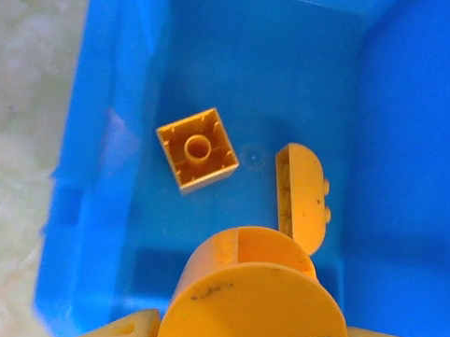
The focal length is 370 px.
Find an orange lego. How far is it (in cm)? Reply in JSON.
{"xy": [195, 141], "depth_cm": 18.7}
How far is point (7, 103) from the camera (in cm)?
21.1
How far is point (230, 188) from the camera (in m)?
0.227
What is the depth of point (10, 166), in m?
0.209
